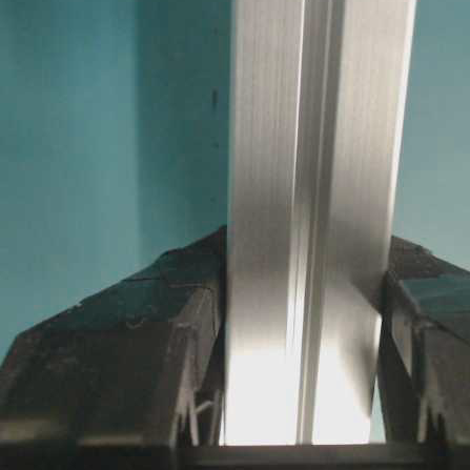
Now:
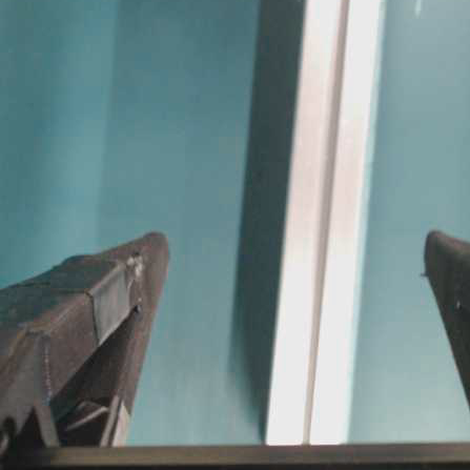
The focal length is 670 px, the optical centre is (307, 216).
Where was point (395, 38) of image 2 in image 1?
out of view
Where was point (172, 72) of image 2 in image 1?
out of view
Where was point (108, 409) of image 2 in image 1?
on the gripper
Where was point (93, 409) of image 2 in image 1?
on the gripper
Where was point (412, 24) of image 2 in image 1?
out of view
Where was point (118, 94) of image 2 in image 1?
out of view
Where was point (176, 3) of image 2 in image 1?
out of view
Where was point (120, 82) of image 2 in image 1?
out of view
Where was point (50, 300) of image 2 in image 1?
on the gripper
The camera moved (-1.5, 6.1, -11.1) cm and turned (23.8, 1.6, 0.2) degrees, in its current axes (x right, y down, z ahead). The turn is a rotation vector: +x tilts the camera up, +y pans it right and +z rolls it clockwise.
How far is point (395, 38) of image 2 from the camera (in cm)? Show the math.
In image 1: out of view, so can't triangulate
Depth ≈ 33.3 cm
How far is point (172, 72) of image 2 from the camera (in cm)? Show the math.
In image 1: out of view, so can't triangulate
Depth ≈ 33.3 cm
